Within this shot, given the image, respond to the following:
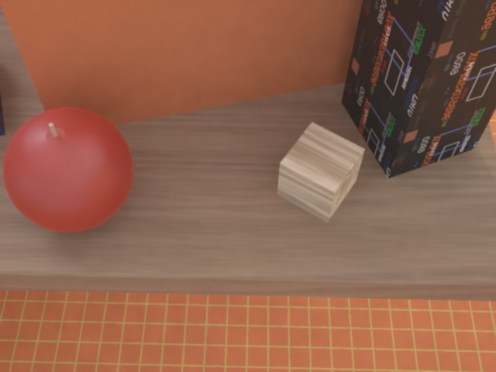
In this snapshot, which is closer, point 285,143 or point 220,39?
point 220,39

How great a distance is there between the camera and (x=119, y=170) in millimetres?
383

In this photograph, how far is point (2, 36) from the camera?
515mm

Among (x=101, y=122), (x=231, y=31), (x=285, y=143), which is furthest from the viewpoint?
(x=285, y=143)

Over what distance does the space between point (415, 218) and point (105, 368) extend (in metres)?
0.88

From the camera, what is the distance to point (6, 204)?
430 millimetres

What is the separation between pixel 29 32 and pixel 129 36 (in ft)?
0.20

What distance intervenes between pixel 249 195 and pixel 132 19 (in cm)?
14.0

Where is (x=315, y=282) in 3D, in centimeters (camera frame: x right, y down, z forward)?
(4.3, 6.2, 40.4)

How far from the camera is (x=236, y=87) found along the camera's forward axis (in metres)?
0.46

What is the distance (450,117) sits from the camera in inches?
15.89

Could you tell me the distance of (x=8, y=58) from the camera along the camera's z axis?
502 millimetres

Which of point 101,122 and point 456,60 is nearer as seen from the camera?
point 456,60

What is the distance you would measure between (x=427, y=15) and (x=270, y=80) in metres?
0.16

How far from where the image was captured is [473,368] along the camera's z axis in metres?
1.16

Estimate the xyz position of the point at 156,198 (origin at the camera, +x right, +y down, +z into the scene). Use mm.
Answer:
(-64, 9, 433)

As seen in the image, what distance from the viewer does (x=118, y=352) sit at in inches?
46.04

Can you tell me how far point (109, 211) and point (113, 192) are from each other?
15 millimetres

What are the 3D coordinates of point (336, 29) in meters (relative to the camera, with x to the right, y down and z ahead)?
(0.062, -0.110, 0.439)

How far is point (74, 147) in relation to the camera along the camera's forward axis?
36.7cm

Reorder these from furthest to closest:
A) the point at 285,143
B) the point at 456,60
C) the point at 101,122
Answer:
1. the point at 285,143
2. the point at 101,122
3. the point at 456,60

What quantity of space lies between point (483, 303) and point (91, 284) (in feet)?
3.30
